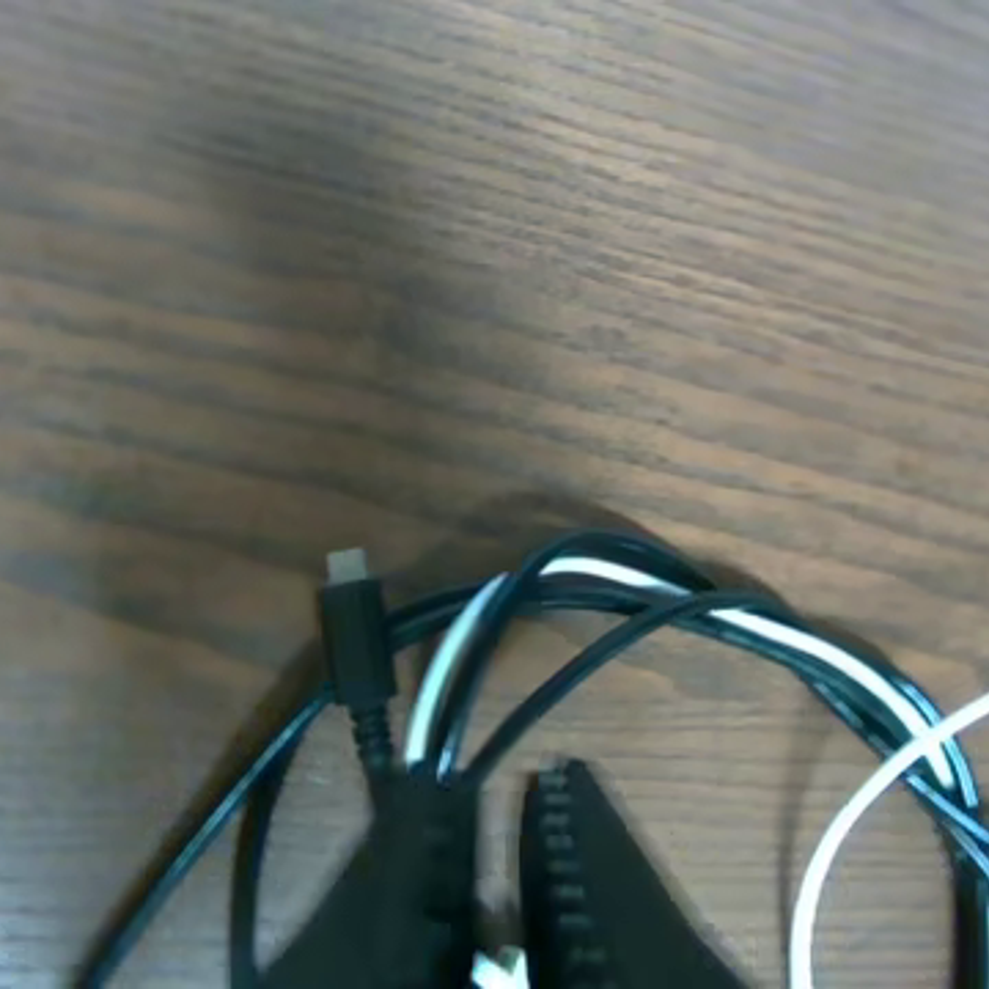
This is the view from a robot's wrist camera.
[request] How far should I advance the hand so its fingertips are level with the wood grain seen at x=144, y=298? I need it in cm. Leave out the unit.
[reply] 10.3
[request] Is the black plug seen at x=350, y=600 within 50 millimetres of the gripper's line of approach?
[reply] yes
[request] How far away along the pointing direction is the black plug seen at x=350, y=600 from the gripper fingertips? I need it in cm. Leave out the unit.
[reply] 6.9
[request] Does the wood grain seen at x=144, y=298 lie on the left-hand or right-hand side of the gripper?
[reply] left
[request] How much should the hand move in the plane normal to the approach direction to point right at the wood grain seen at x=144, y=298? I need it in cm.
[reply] left by 6.9, up by 3.0
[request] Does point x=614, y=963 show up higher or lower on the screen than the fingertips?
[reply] lower
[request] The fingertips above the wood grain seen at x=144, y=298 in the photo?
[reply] no
